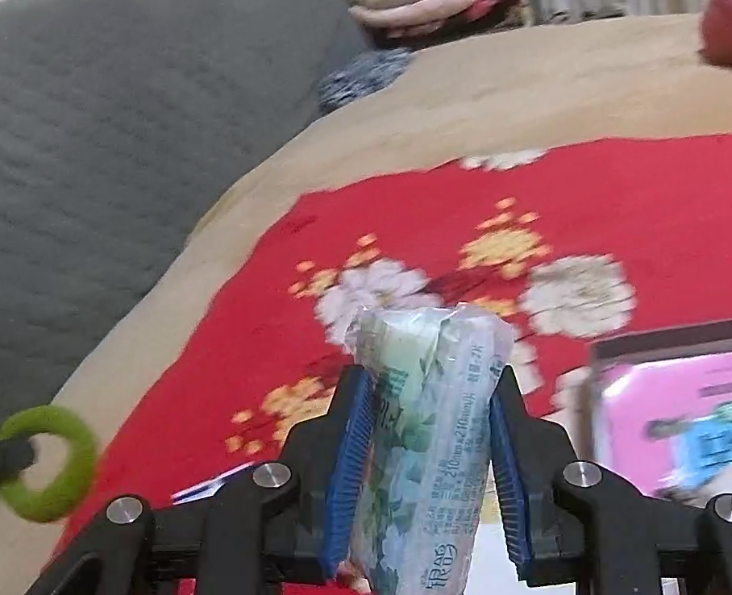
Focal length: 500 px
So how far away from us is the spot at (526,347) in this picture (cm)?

Somewhere near 42.0 centimeters.

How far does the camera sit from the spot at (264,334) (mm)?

The depth is 551 millimeters.

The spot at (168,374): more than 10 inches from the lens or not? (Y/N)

Y.

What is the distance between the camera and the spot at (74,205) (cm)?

70.4 centimeters or so.

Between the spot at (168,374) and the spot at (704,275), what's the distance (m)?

Roughly 0.579 meters in a straight line.

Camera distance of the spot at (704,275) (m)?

The camera is 0.392 meters from the spot at (704,275).

